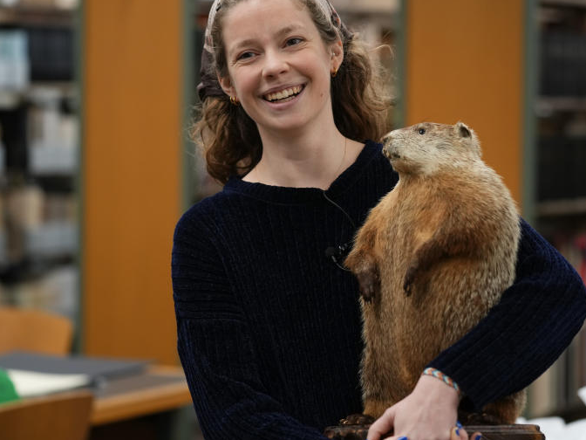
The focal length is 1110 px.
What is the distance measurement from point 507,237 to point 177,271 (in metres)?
0.40

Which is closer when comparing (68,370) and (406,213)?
(406,213)

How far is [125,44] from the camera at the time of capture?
190 inches

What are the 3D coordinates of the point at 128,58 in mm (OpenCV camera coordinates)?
(-706, -695, 4811)

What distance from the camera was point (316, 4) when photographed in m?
1.29

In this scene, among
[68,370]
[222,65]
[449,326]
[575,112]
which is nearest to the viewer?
[449,326]

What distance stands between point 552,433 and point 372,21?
411cm

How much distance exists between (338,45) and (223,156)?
23cm

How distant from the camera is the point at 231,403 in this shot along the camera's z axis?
125 centimetres

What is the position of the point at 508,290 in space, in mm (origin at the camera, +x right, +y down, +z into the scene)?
(224, 73, 1145)

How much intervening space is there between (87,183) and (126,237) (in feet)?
1.03

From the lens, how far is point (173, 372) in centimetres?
347

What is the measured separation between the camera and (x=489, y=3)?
14.4ft

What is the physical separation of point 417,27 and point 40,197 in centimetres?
247

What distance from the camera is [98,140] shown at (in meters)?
4.92

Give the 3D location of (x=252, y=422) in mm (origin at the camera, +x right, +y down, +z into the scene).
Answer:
(-45, 223, 1228)

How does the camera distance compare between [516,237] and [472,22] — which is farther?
[472,22]

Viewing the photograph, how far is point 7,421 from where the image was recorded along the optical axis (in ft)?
8.54

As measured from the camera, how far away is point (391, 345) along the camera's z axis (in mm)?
1156

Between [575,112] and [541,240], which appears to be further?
[575,112]

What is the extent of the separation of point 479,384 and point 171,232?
365cm

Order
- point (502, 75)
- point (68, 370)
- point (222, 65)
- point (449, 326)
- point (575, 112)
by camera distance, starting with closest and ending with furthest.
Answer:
point (449, 326) < point (222, 65) < point (68, 370) < point (502, 75) < point (575, 112)

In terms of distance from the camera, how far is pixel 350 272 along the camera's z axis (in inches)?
51.3
